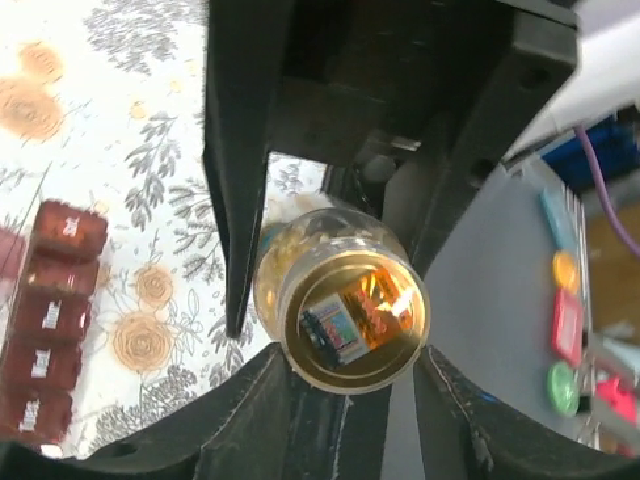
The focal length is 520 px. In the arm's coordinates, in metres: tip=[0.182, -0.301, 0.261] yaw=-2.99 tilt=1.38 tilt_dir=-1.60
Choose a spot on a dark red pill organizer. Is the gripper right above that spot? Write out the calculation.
Dark red pill organizer: at (40, 365)
Going straight down, the gripper lands at: (352, 352)
Offset right in the picture ≈ -0.039 m
Offset up in the picture ≈ 0.032 m, ignoring height (the point only appears below the landing spot because of the viewpoint)
Picture right, in the arm's axes = (cos(yaw), sin(yaw)) = (cos(-2.99), sin(-2.99)) = (-0.989, -0.151)
Picture up, in the arm's axes = (-sin(yaw), cos(yaw)) = (0.151, -0.989)
Move = offset right · picture right + offset up · picture up = -0.039 · (-0.989, -0.151) + 0.032 · (0.151, -0.989) = (0.043, -0.026) m
Goal = tip + move = (0.182, -0.301) + (0.043, -0.026) = (0.225, -0.327) m
Length of the move = √(0.043² + (-0.026)²) = 0.050 m
Lined up (within 0.02 m)? 0.050 ≥ 0.02, so no
